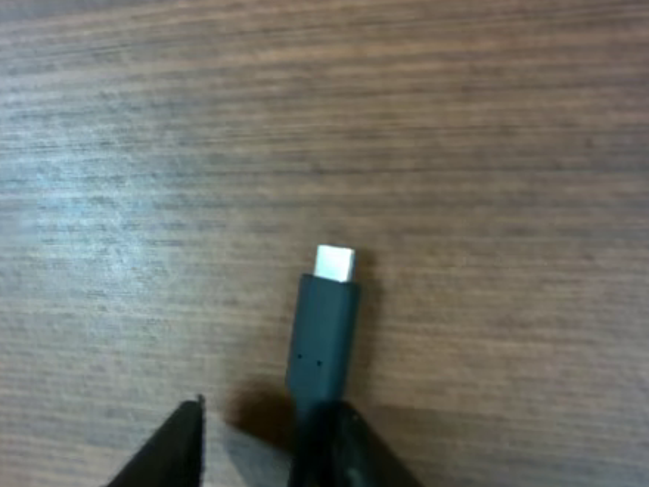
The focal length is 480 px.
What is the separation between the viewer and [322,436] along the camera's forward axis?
0.09 m

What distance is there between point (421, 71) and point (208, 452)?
90 mm

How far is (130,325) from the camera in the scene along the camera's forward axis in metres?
0.10

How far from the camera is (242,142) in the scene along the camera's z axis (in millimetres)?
100

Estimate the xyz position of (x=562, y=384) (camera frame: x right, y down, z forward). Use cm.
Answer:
(4.3, 2.6, 9.3)

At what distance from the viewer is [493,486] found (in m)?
0.09

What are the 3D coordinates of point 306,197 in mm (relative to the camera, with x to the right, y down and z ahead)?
(-4, -10, 98)

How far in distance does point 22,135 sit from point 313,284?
0.08m

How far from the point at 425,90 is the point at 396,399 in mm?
61

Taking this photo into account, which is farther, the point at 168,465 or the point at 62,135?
the point at 62,135

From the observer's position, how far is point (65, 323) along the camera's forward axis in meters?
0.10

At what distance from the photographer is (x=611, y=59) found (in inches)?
3.63

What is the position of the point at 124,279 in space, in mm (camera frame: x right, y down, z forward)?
(-45, 8, 102)

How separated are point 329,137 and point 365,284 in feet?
0.10

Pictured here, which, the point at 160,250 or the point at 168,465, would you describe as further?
the point at 160,250

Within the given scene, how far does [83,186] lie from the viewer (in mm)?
104

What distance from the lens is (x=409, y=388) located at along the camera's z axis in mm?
96

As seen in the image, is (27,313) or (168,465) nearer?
(168,465)

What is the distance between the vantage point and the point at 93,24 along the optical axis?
104 millimetres

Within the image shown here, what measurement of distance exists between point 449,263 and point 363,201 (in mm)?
20
